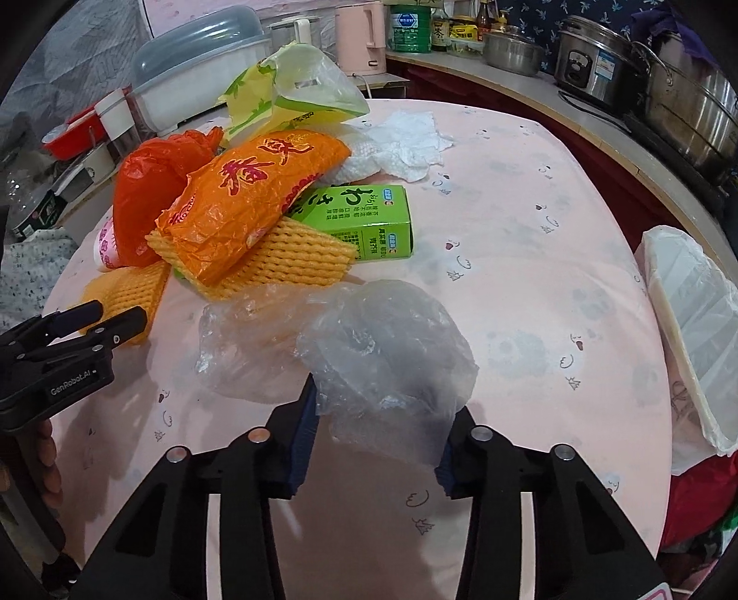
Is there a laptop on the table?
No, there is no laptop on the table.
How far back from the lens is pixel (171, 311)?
about 16 centimetres
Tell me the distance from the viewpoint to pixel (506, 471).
about 6 centimetres
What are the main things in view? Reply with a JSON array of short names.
["table with a pale pink cover", "crumpled clear bag", "orange bag with red writing", "red bag", "yellow-green bag", "green box", "yellow-orange foam netting", "crumpled white tissue", "lined waste bin", "metal pots", "pink kettle", "black grippers"]
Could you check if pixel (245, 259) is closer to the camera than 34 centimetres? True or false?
true
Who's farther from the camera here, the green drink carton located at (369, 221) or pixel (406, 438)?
the green drink carton located at (369, 221)
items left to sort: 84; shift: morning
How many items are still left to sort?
There are 84 items left to sort.
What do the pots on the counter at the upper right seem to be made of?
Shiny metal, likely stainless steel
